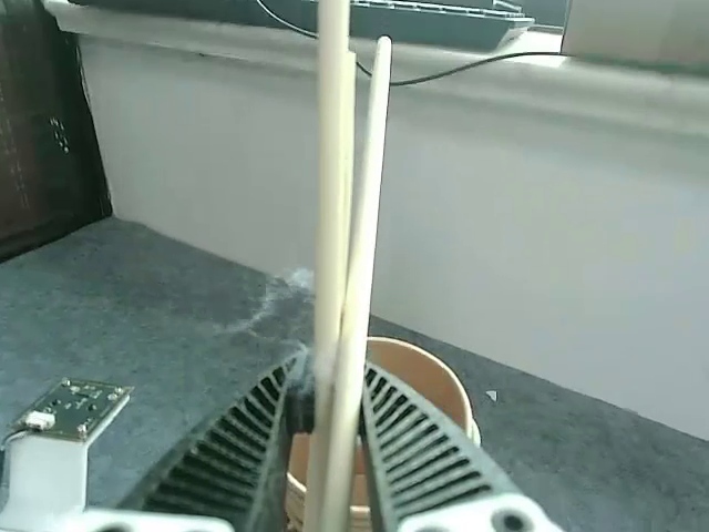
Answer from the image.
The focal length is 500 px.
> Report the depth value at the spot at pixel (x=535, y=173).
Around 419 mm.
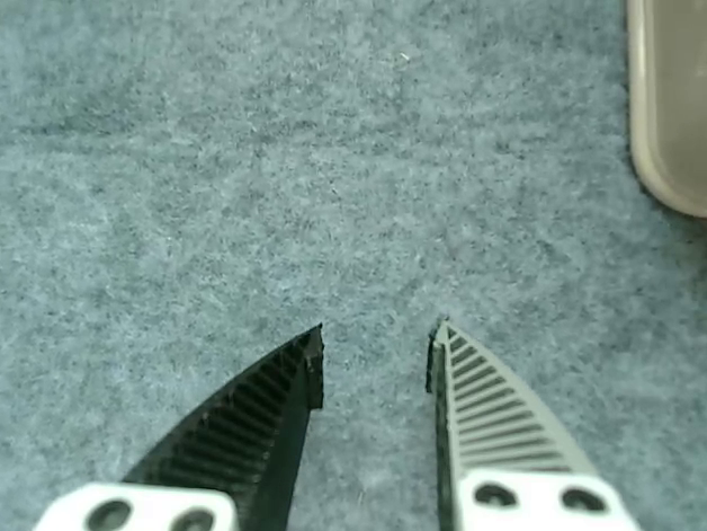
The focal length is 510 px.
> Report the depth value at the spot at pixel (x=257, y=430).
Around 92 mm.
